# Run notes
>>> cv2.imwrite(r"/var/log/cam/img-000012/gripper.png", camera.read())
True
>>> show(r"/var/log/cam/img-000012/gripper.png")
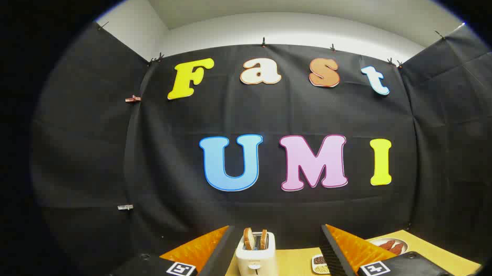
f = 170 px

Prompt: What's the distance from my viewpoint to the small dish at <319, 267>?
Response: Approximately 0.384 m

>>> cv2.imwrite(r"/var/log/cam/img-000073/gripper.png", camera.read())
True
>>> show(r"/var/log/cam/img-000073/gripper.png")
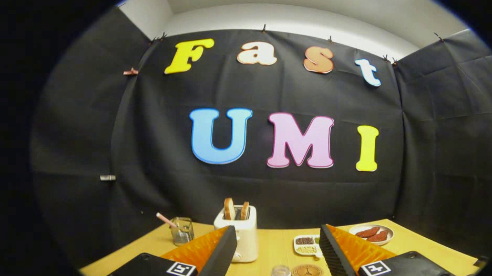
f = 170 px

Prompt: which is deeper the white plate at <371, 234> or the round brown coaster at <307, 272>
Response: The white plate

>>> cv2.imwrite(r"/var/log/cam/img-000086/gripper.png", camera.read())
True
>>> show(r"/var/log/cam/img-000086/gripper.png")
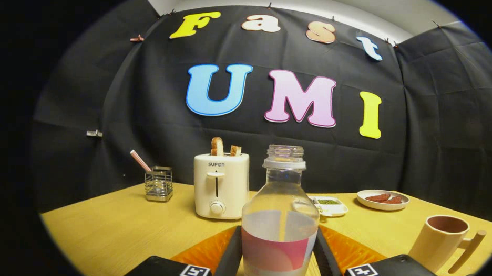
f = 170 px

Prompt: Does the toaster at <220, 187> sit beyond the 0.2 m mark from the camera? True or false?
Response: True

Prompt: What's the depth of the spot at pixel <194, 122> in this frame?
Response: Approximately 0.704 m

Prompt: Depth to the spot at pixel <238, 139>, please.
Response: Approximately 0.703 m

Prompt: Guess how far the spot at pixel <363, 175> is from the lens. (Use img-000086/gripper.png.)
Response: Approximately 0.708 m

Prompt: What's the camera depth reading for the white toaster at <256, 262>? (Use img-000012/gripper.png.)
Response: Approximately 0.355 m

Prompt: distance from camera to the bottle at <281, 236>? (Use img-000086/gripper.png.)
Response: Approximately 0.095 m

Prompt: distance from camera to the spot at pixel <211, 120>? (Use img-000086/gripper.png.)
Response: Approximately 0.709 m

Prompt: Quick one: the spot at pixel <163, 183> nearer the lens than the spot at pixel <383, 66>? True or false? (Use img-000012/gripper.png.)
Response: True

